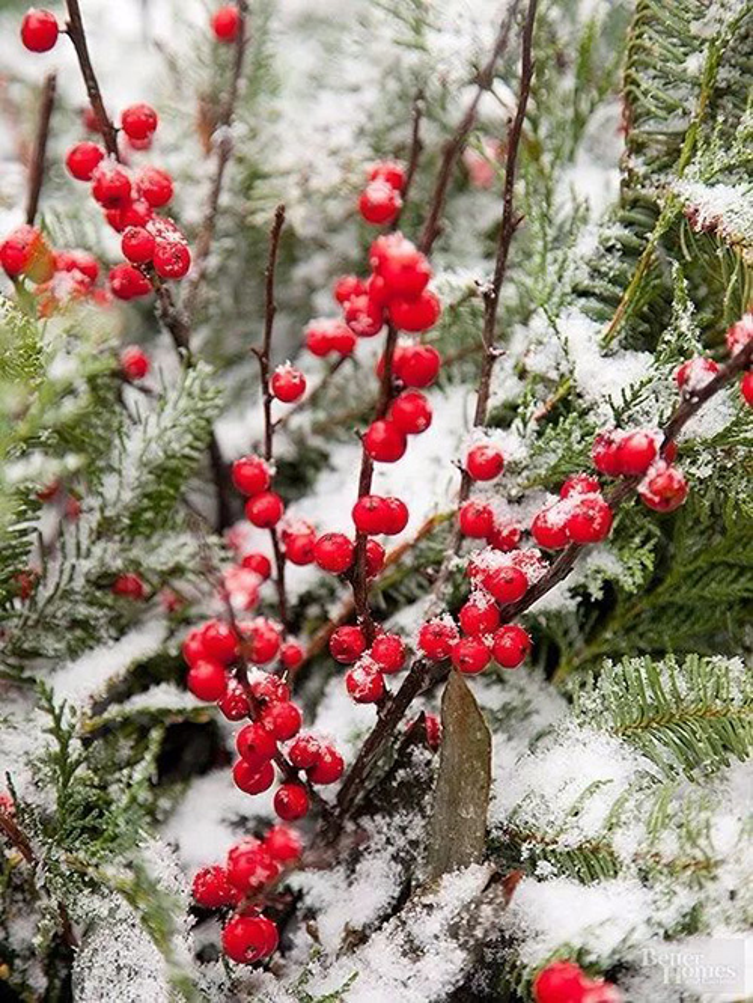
Please compare the brown stick seen at (41, 146) and point (267, 692) and say which is nearer to the camera.
point (267, 692)
quick q: point (374, 806) farther from cam than point (467, 38)?
no
Determine whether the cluster of red berries seen at (249, 890) is located at a distance greater than 0.2 m from the camera.
yes
depth from camera for point (261, 812)
A rough figure will do.
0.33 m
